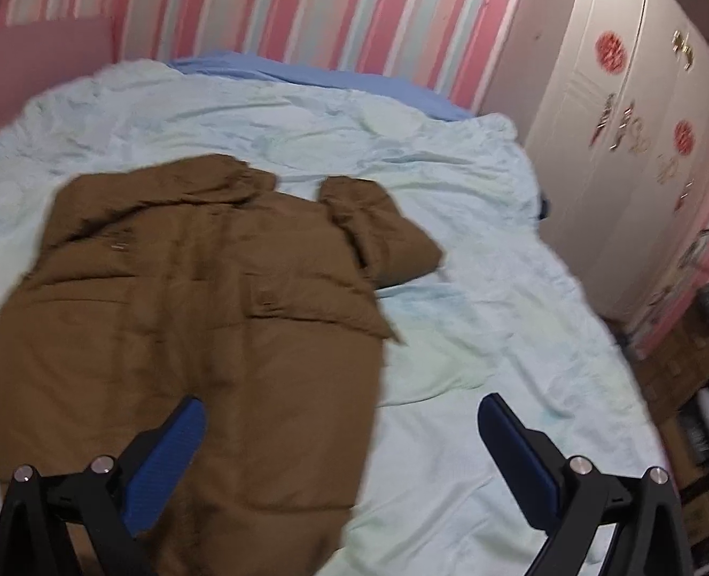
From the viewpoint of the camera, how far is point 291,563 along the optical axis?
147 millimetres

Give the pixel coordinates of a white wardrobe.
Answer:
[622, 161]

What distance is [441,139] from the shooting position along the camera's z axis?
3.483 feet

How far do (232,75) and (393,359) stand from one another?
138.4 cm

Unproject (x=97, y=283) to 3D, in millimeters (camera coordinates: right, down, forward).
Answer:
(-240, -7, 243)

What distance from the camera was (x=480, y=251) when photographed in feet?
2.394

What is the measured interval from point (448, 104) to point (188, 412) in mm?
1796

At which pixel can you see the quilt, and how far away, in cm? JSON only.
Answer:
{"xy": [489, 353], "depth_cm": 46.0}

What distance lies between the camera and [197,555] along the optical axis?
0.133 meters

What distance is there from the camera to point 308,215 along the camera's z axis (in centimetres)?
50.4

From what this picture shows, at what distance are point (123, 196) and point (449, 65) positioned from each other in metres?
1.766

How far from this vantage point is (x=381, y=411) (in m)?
0.333

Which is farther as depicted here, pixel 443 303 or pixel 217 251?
pixel 443 303

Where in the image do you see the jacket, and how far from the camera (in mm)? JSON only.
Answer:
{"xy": [190, 333], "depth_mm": 251}

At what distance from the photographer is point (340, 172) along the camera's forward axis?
837 millimetres

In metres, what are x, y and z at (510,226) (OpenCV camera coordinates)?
(0.477, -0.192, 0.925)

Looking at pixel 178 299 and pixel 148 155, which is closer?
pixel 178 299

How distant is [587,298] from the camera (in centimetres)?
168.1

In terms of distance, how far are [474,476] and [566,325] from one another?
46.0 centimetres

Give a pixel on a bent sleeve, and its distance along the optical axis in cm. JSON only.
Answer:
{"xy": [382, 231], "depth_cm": 53.2}

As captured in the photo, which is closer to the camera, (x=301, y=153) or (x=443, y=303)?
(x=443, y=303)
